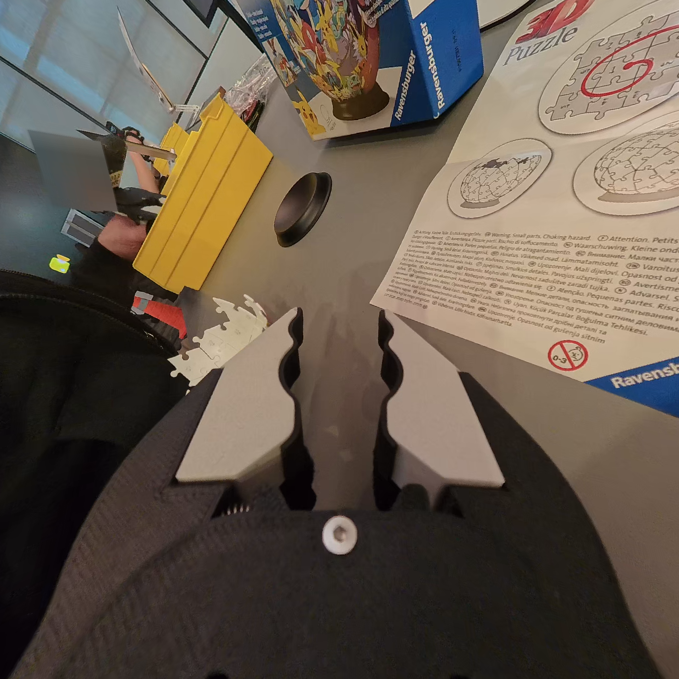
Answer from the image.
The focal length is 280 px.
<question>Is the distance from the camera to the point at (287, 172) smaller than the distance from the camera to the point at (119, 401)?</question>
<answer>No.</answer>
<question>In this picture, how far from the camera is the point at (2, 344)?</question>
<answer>Approx. 0.219m.</answer>
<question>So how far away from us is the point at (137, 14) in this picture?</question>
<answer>Approx. 3.429m.</answer>
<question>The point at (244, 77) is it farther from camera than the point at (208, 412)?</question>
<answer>Yes.</answer>
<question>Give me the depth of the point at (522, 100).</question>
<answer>Approx. 0.161m.</answer>
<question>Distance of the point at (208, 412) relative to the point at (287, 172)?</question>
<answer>Approx. 0.410m.</answer>
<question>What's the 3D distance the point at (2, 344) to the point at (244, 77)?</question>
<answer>Approx. 0.846m.</answer>
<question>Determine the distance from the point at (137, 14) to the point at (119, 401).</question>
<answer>Approx. 5.539m.</answer>
